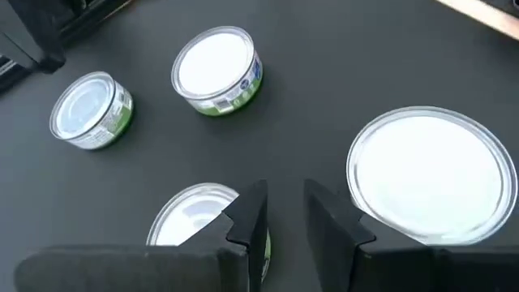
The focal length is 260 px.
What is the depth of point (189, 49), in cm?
26.2
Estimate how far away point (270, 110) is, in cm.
24.3
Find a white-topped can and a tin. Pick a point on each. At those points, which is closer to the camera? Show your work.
White-topped can: pixel (216, 71), depth: about 23.9 cm
Tin: pixel (431, 175), depth: about 14.9 cm
Depths: 14.9 < 23.9
Closer to the camera: tin
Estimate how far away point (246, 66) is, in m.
0.229
